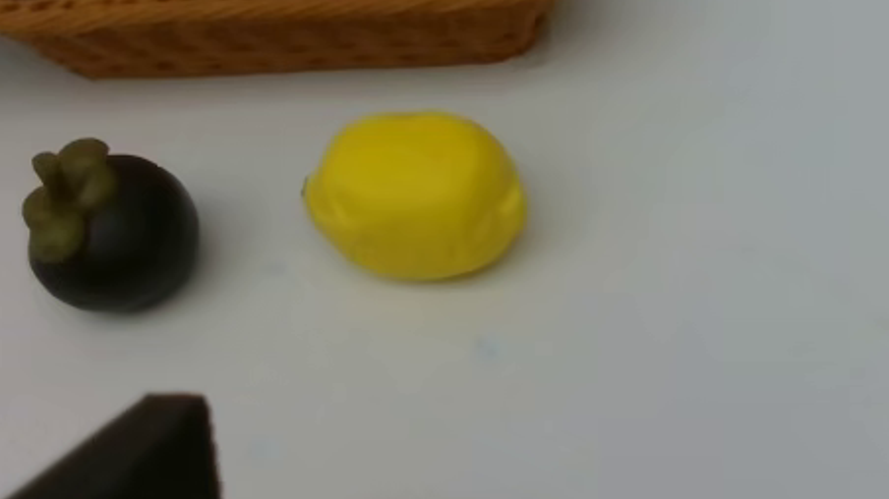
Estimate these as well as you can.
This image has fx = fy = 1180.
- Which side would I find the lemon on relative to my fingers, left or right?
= left
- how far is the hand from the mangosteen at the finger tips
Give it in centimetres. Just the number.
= 37.1
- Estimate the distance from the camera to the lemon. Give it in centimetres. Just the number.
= 43.6
